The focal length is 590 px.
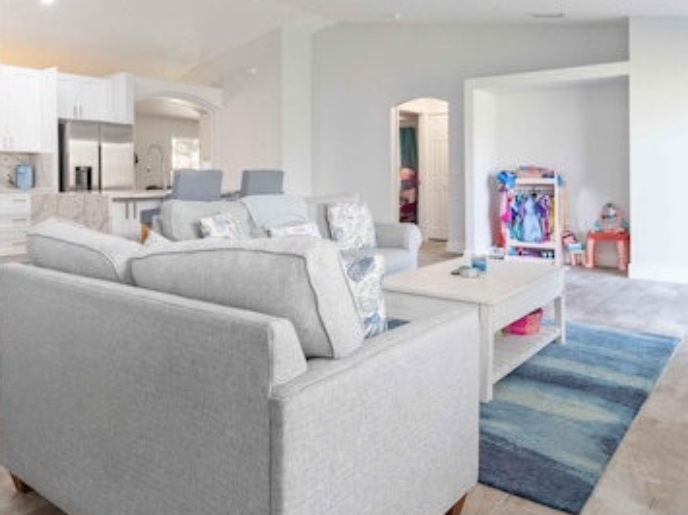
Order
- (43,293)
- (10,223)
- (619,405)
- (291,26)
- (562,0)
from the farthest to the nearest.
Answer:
(291,26), (10,223), (562,0), (619,405), (43,293)

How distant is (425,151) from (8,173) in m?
5.58

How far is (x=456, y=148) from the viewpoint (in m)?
7.45

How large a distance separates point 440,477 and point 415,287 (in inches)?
54.6

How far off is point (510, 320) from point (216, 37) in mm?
6721

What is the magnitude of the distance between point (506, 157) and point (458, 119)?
793mm

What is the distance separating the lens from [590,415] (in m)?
2.67

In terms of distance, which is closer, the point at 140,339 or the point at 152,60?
the point at 140,339

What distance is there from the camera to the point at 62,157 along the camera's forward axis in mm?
6740

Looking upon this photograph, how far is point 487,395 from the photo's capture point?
2.77 meters

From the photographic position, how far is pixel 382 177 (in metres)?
8.03

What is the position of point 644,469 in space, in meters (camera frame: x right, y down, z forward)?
(1.07, 0.75, 2.23)

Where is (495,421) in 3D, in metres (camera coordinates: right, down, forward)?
(0.63, 0.68, 2.59)

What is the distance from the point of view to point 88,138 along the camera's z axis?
6883 mm

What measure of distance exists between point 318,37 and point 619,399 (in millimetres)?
6939

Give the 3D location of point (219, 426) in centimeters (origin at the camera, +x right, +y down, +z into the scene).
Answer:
(-26, 35, 125)

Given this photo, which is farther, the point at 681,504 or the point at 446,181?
the point at 446,181

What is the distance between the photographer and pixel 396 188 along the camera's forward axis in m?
8.02

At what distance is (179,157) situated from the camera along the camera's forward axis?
10650 millimetres

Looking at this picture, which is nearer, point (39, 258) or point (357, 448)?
point (357, 448)

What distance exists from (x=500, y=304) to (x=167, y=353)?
6.13 ft

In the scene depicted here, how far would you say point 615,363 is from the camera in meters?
3.34

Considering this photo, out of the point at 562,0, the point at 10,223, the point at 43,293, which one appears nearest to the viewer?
the point at 43,293
